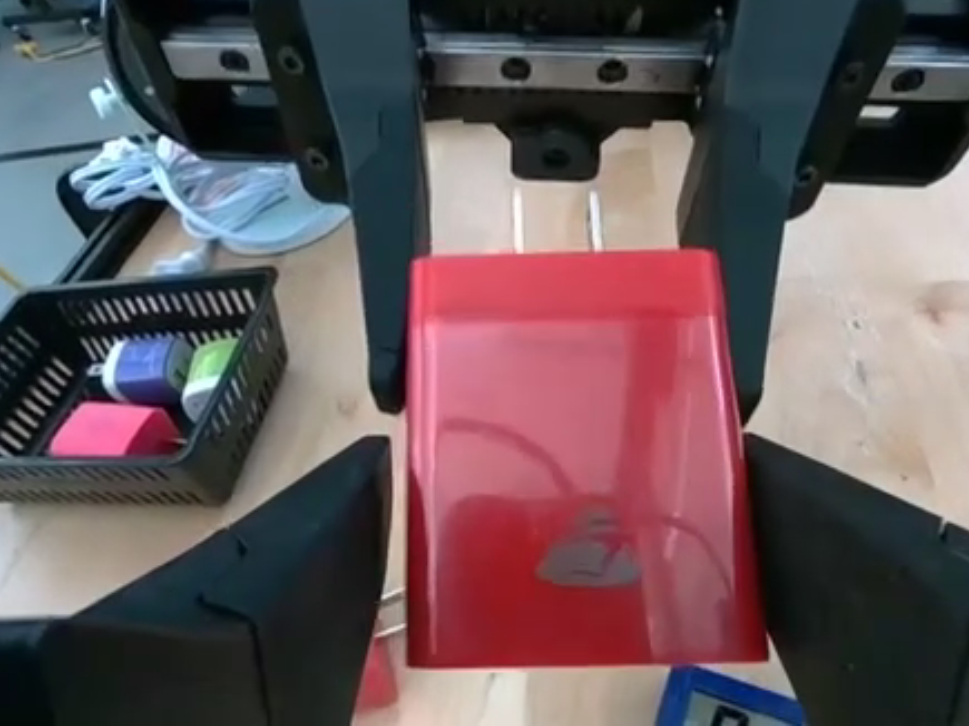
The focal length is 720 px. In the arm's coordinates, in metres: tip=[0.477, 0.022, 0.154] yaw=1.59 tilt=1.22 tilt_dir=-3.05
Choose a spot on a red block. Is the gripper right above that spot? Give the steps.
Red block: at (575, 459)
Where the gripper would land: (553, 459)
Gap right in the image ≈ 0.004 m
Gap up in the image ≈ -0.008 m
Image right, in the arm's axes = (cos(yaw), sin(yaw)) = (cos(1.59), sin(1.59)) = (-0.019, 1.000)
Image up, in the arm's axes = (-sin(yaw), cos(yaw)) = (-1.000, -0.019)
Move = gap right × image right + gap up × image up = 0.004 × (-0.019, 1.000) + (-0.008) × (-1.000, -0.019) = (0.008, 0.004) m
Target = tip + move = (0.477, 0.022) + (0.008, 0.004) = (0.485, 0.026) m
Distance to move = √(0.008² + 0.004²) = 0.009 m
Lined up (within 0.02 m)? 0.009 < 0.02, so yes
